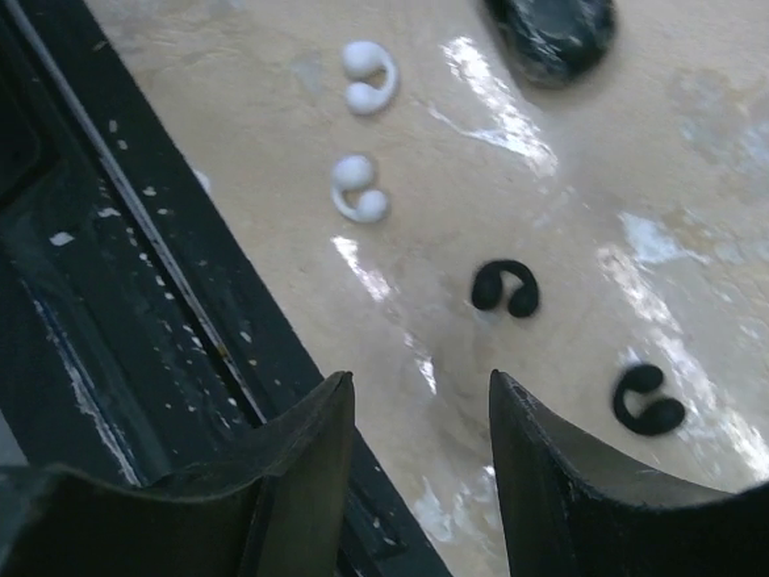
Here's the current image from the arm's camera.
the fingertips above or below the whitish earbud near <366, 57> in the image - Below.
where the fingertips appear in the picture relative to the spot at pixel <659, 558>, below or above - Above.
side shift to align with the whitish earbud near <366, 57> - 0.9 in left.
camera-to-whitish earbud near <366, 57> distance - 8.3 in.
